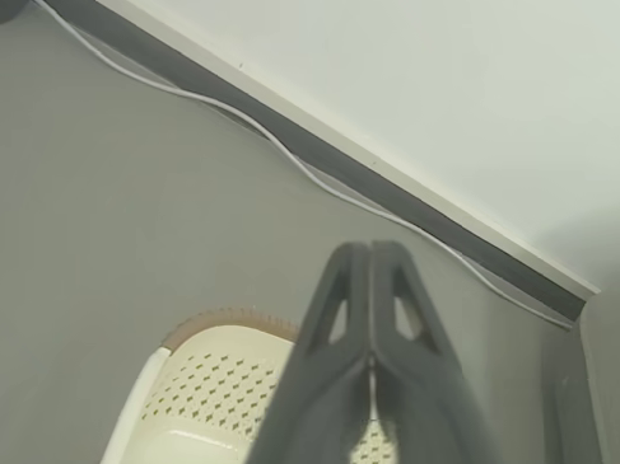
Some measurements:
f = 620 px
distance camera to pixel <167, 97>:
79.3 centimetres.
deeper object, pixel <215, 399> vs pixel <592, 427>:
Pixel <592, 427>.
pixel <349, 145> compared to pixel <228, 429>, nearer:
Pixel <228, 429>.
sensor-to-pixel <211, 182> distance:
75.0 centimetres.
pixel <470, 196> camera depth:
85.8 centimetres.
